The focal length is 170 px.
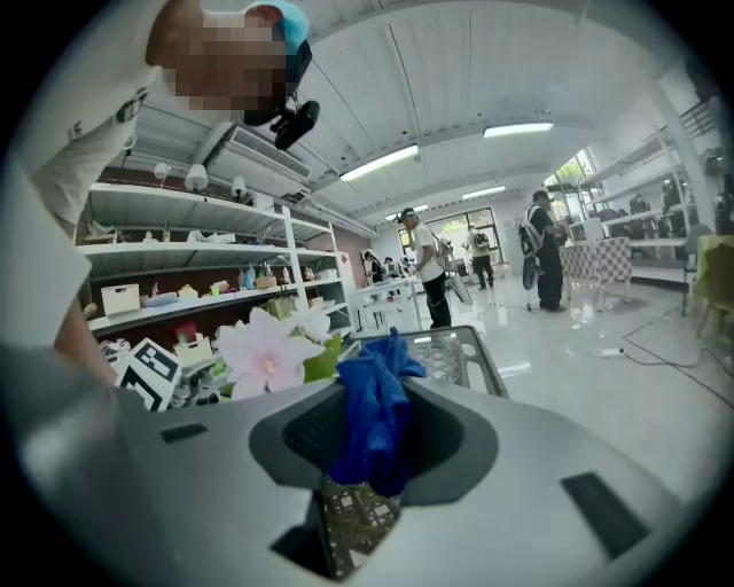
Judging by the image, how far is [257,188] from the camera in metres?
2.065

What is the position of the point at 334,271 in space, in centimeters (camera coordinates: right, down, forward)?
(-64.0, -32.5, 275.3)

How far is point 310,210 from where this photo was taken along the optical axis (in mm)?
3141

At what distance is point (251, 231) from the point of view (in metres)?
1.939

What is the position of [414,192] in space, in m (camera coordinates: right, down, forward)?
(1.104, -2.683, 4.235)

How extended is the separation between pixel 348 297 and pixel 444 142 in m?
3.020

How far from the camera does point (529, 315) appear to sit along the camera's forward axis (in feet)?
5.796

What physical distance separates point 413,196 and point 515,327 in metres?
4.005

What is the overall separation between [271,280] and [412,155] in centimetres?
319.8

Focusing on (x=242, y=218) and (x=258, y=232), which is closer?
(x=242, y=218)

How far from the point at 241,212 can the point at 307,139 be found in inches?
56.16

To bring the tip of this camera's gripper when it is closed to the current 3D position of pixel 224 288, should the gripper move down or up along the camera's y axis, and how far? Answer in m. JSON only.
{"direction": "up", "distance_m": 0.077}

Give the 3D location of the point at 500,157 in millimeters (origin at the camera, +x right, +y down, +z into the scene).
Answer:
(2880, -3037, 2796)

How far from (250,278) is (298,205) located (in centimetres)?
202.9

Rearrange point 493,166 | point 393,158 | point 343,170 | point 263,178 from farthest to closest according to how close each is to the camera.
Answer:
point 493,166, point 343,170, point 393,158, point 263,178

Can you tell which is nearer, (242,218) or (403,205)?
(242,218)

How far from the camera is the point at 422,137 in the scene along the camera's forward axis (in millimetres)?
2181

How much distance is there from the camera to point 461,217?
16.413ft

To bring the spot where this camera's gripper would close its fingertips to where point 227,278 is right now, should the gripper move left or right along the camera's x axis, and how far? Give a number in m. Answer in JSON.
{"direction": "left", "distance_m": 1.691}

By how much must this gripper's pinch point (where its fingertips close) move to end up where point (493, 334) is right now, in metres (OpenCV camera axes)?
(1.356, 0.433, 1.581)

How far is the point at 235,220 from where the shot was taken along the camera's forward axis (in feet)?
5.019

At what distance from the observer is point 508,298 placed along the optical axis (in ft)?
8.815

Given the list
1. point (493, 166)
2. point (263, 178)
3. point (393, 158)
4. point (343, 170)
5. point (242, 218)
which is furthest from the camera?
point (493, 166)

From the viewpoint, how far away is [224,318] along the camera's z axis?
4.875ft

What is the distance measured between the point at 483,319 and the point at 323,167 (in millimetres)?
3516

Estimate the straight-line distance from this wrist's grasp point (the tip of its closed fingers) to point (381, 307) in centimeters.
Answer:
184.3

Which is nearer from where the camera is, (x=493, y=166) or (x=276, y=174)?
(x=276, y=174)
